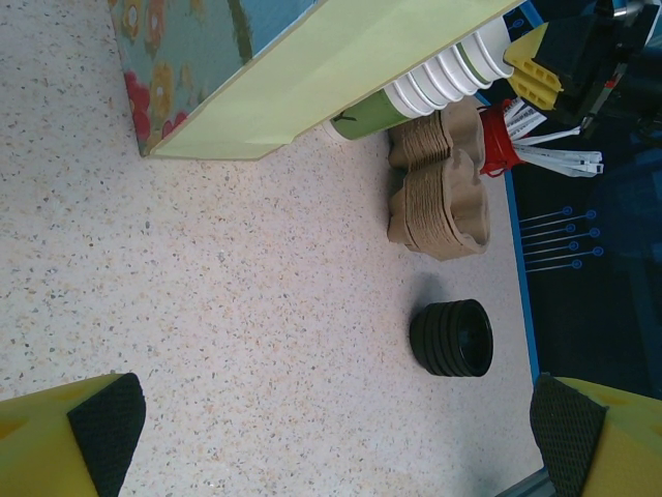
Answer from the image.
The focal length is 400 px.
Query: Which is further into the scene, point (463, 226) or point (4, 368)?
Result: Point (463, 226)
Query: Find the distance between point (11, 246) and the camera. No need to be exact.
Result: 9 in
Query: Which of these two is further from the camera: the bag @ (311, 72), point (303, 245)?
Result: Point (303, 245)
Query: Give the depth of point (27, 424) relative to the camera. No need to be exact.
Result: 3 in
